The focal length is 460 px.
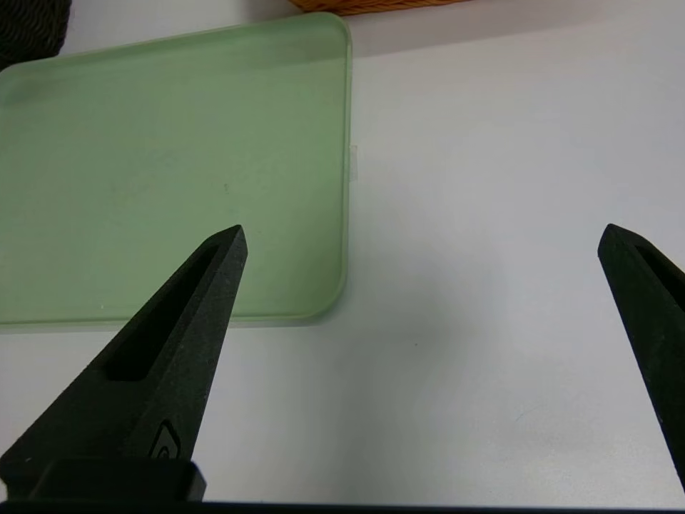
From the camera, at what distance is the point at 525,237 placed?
312 mm

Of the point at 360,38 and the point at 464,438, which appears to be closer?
the point at 464,438

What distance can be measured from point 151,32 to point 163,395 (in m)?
0.494

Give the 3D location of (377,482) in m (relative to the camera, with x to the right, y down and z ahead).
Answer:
(0.023, 0.146, 0.296)

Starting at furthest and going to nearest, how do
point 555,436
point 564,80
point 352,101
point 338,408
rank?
point 352,101 → point 564,80 → point 338,408 → point 555,436

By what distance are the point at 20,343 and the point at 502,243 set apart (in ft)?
1.318

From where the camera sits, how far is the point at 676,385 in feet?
0.261

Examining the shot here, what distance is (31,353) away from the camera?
1.323 feet

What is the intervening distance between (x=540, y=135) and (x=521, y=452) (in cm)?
22.0

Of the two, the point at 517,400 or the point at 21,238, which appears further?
the point at 21,238

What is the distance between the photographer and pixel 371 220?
1.145 ft

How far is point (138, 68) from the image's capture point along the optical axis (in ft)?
1.516

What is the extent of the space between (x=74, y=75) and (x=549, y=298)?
491mm

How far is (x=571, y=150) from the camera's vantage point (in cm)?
32.0

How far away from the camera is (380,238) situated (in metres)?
0.343

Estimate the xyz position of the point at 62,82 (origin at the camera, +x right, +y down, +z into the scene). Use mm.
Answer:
(-278, -174, 485)

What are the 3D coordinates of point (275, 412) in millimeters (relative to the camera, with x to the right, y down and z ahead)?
(-46, 110, 329)

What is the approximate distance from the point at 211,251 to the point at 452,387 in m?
0.232

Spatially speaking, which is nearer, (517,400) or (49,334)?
(517,400)

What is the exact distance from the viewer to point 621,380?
270 millimetres

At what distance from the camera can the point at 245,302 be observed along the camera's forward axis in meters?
0.358

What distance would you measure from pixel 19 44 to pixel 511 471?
56.6cm

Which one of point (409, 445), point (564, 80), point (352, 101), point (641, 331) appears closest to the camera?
point (641, 331)
